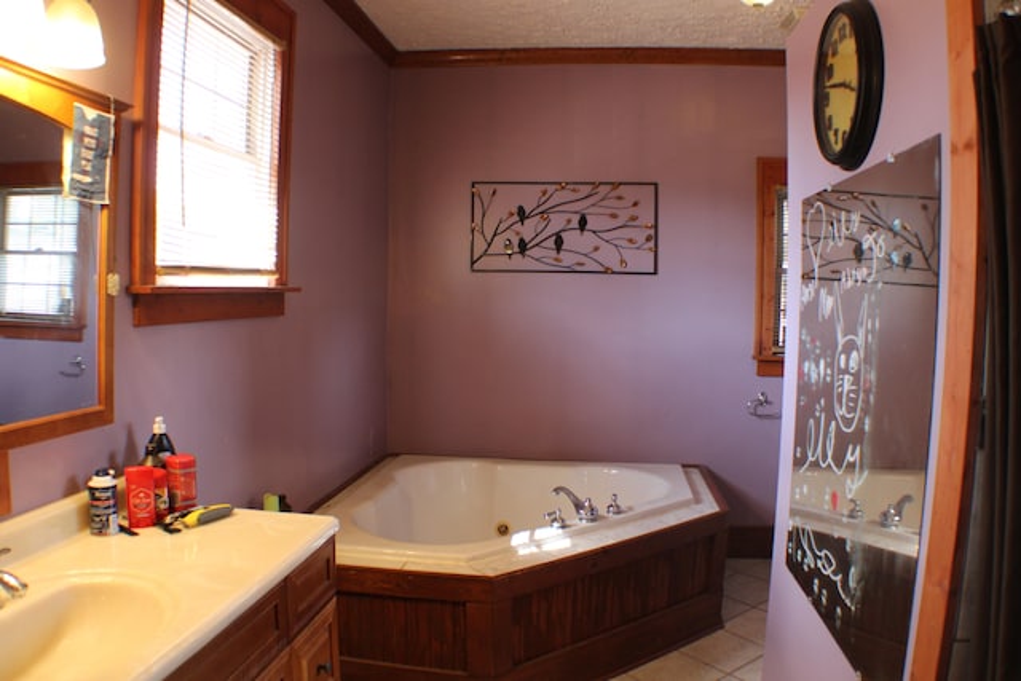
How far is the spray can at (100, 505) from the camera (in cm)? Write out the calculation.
Opposite edges: (101, 467), (103, 536)
Real size ≈ 15.2 cm
Apparent size = √((103 − 101)² + (536 − 467)²) = 69 px
Focal length ≈ 690 px
Depth = focal length × real size / apparent size = 690 × 15.2 / 69 = 152.0 cm
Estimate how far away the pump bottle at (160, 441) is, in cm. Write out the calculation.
Opposite edges: (162, 415), (145, 465)
Real size ≈ 13.1 cm
Apparent size = √((162 − 145)² + (465 − 415)²) = 53 px
Depth = focal length × real size / apparent size = 690 × 13.1 / 53 = 170.5 cm
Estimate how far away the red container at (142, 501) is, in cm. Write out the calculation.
Opposite edges: (138, 465), (142, 528)
Real size ≈ 14.8 cm
Apparent size = √((142 − 138)² + (528 − 465)²) = 63 px
Depth = focal length × real size / apparent size = 690 × 14.8 / 63 = 162.1 cm
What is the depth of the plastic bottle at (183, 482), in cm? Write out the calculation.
Opposite edges: (179, 452), (185, 510)
Real size ≈ 14.3 cm
Apparent size = √((185 − 179)² + (510 − 452)²) = 58 px
Depth = focal length × real size / apparent size = 690 × 14.3 / 58 = 170.1 cm
